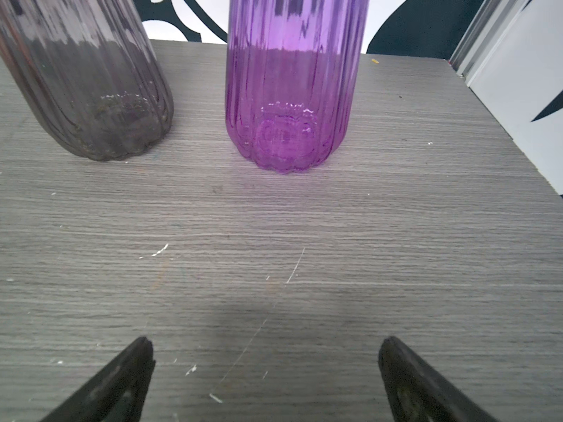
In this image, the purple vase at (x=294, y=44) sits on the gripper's right.
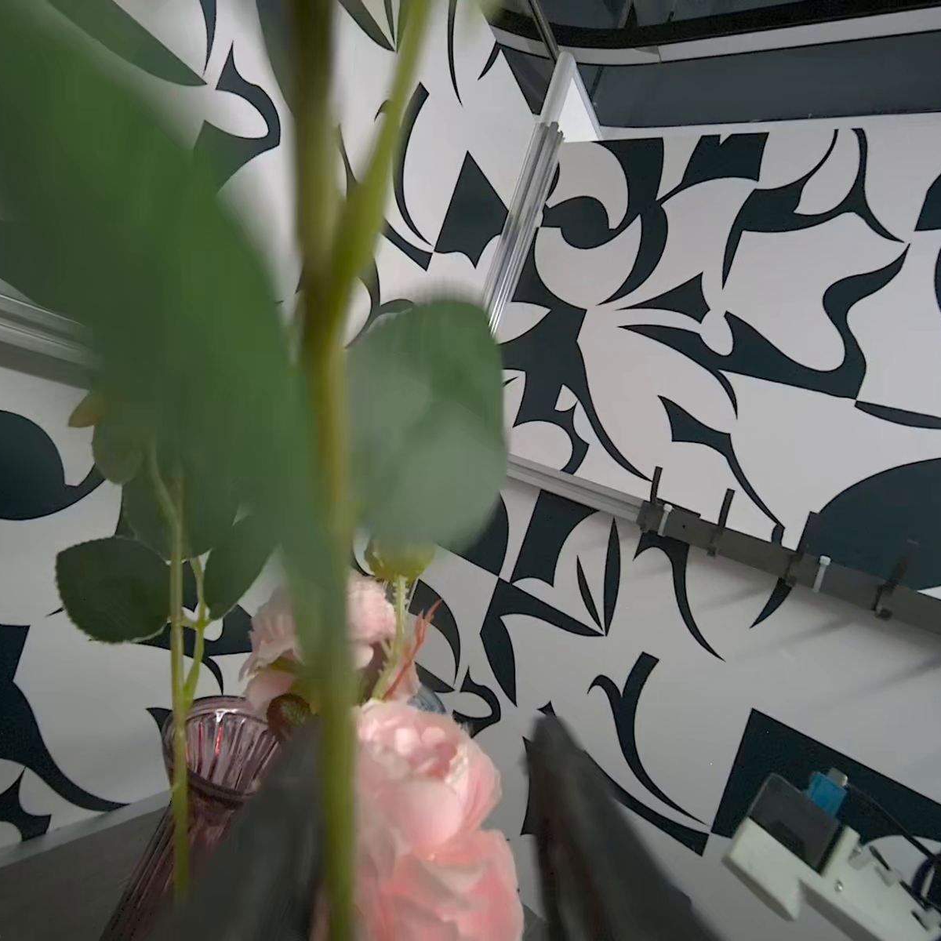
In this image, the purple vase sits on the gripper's left.
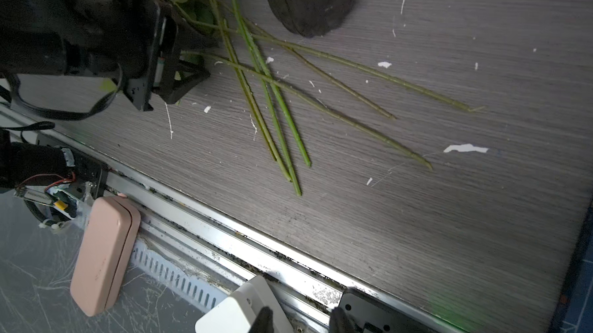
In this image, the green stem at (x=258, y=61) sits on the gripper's left.
